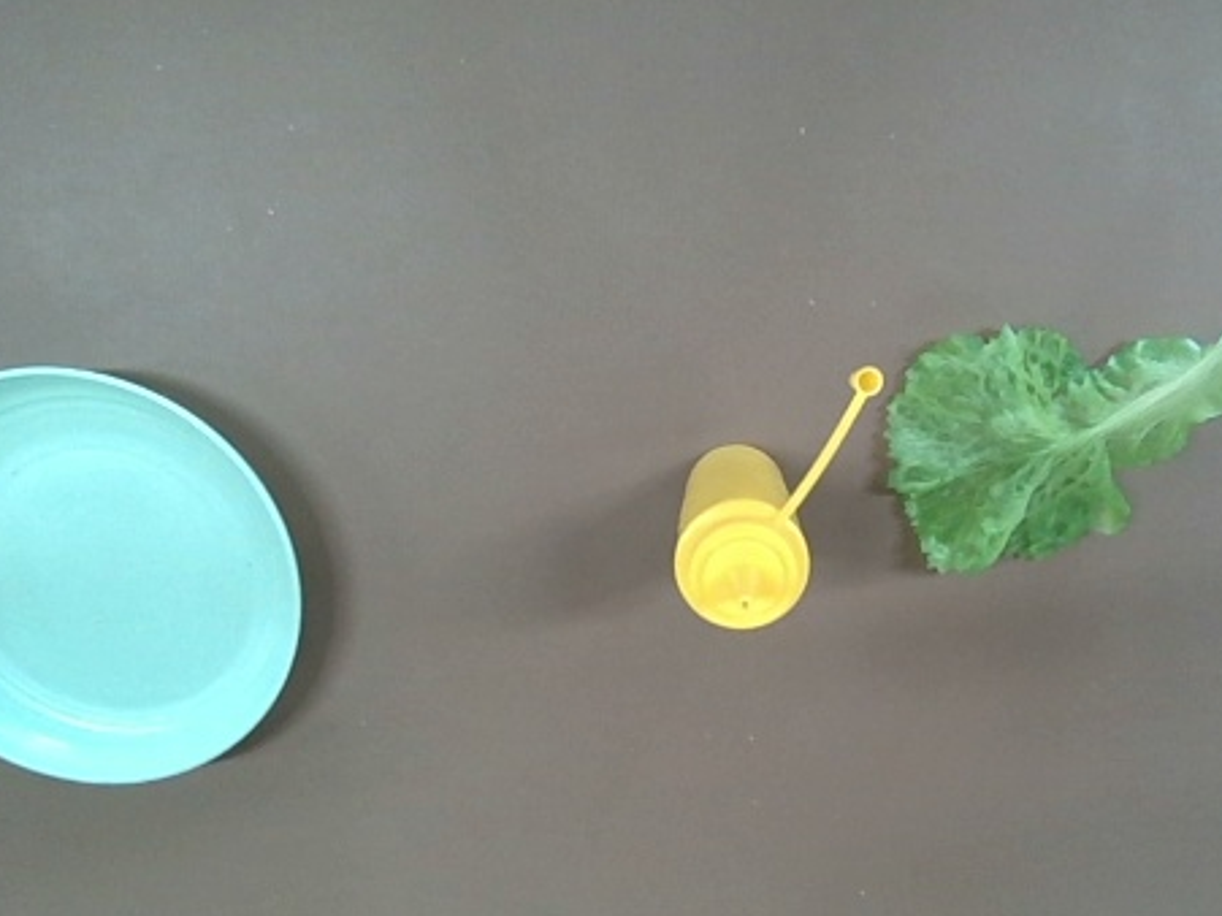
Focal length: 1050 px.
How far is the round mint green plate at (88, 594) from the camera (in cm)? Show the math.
Physical size ≈ 19.9 cm
Edge pixels: (88, 372), (88, 781)
Size in the image = 781 - 372 = 409 px
Depth = focal length · physical size / size in the image = 1050 · 19.9 / 409 = 51.1 cm
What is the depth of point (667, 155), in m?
0.463
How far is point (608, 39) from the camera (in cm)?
44.9
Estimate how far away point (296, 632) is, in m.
0.490
